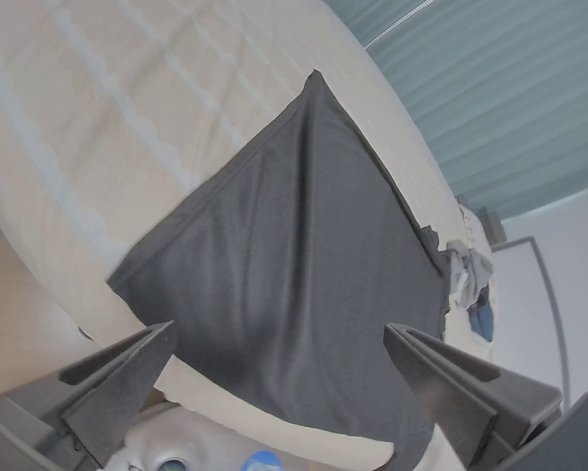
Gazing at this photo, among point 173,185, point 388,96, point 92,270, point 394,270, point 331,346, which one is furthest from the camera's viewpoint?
point 388,96

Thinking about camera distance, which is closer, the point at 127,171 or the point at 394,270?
the point at 127,171

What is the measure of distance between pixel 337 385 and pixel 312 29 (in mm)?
764

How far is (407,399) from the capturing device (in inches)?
11.23

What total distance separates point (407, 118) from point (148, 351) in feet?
3.913

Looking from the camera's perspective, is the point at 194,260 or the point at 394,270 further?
the point at 394,270

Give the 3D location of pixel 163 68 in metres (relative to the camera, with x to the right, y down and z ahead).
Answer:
(-0.119, -0.153, 0.155)

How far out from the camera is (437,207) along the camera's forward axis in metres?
0.736

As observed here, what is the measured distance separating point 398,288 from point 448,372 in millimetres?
308

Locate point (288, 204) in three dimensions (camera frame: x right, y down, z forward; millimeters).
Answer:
(-5, -30, 218)

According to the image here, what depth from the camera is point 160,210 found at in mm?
137

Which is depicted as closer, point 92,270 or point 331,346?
point 92,270

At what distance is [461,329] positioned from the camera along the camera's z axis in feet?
2.032

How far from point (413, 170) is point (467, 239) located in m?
0.845

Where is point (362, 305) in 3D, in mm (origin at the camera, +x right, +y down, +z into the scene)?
(82, 84, 261)

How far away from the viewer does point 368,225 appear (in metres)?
0.317

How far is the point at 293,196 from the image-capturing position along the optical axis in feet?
0.746

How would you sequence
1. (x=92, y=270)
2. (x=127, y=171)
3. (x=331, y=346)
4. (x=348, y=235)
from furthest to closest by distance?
(x=348, y=235), (x=331, y=346), (x=127, y=171), (x=92, y=270)

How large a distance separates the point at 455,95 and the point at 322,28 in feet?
3.928

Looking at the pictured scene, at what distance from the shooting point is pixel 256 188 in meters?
0.195

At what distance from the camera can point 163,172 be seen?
0.470 ft

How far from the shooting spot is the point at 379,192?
1.230 feet

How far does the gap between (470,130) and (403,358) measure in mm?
1866
